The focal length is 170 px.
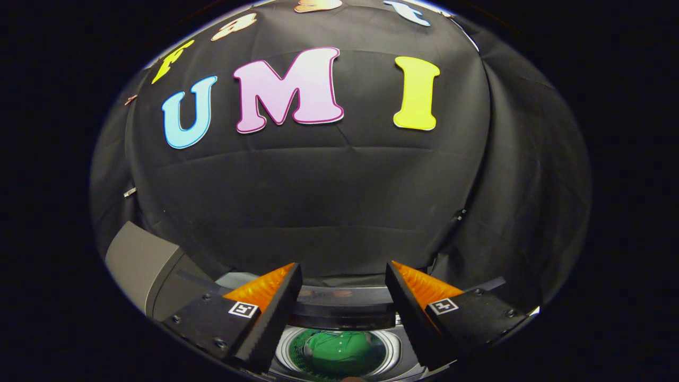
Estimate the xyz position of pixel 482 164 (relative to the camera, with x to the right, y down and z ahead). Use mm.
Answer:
(618, -173, 574)

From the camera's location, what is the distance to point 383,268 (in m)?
0.911

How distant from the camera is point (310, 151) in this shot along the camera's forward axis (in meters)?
0.552

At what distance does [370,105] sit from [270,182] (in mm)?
461

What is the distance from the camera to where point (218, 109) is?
16.61 inches

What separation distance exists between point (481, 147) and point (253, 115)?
0.911 meters

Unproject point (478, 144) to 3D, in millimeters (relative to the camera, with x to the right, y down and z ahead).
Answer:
(579, -264, 543)

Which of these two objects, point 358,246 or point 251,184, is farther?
point 358,246

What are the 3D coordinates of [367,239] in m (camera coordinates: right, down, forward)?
(0.108, 0.215, 0.774)

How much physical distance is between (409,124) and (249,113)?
54.8cm

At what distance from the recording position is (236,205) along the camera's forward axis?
2.102ft

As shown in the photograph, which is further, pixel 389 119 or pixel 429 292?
pixel 389 119

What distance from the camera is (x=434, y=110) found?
18.92 inches

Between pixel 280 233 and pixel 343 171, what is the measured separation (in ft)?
1.399

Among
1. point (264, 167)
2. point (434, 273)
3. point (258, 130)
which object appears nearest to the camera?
point (258, 130)

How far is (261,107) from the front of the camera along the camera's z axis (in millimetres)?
454

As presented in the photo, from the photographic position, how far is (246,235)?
0.732 meters

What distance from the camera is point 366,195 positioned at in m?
0.652

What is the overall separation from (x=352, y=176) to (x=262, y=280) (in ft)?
1.747

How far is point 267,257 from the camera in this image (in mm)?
821

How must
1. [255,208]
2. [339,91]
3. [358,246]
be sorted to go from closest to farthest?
[339,91], [255,208], [358,246]

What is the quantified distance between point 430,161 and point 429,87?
0.326 meters
